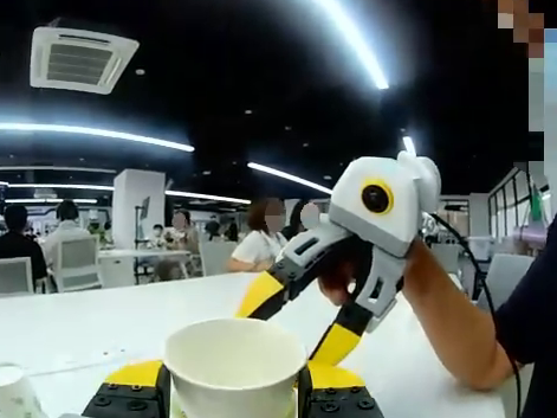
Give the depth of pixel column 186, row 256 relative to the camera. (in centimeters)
310.4 cm

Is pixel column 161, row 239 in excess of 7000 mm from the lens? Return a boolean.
false

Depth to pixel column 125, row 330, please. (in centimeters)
42.1 cm

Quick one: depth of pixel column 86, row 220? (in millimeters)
4603 mm

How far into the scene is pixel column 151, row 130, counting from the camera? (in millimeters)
3430 mm

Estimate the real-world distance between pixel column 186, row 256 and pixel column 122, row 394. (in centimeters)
330.2 cm

